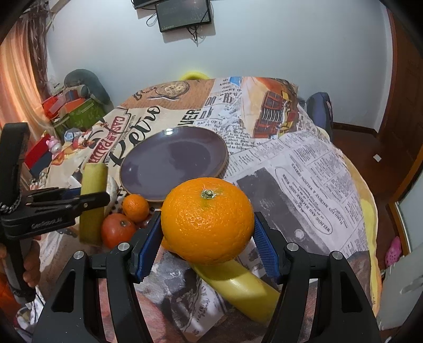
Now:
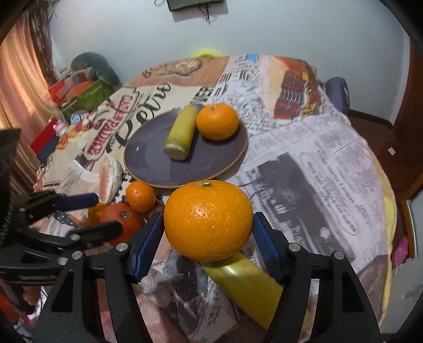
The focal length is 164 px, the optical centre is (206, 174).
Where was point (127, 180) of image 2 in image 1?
[122, 195]
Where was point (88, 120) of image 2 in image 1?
[84, 139]
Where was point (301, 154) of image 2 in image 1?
[276, 168]
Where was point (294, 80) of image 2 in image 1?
[274, 101]
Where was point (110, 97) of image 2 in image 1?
[104, 117]
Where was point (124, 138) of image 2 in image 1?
[118, 157]
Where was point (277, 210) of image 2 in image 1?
hidden
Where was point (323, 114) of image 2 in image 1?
[300, 130]
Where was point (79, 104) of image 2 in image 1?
[71, 121]
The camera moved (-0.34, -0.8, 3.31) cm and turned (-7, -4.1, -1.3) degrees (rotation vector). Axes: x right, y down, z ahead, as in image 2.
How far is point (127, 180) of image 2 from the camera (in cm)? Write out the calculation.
Same point in image 1: (122, 195)
Lens distortion: too large to triangulate
Estimated depth ≈ 23.1 cm
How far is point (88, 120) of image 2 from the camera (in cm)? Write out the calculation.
Same point in image 1: (84, 139)
Lens distortion: too large to triangulate
Estimated depth ≈ 34.7 cm
